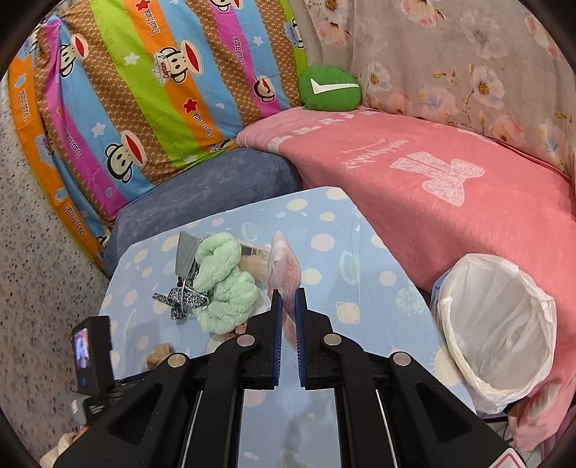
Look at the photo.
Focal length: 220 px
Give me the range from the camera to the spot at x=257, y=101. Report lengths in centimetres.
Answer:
96.5 centimetres or so.
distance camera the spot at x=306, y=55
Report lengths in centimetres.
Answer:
Its depth is about 96.1 centimetres.
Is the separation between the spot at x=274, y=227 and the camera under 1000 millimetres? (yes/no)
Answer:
yes
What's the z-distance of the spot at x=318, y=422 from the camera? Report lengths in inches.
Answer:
It's roughly 7.9 inches from the lens.
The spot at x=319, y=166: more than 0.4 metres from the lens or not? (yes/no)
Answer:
yes
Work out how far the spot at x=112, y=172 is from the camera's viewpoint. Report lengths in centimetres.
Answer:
Maybe 69.4 centimetres.
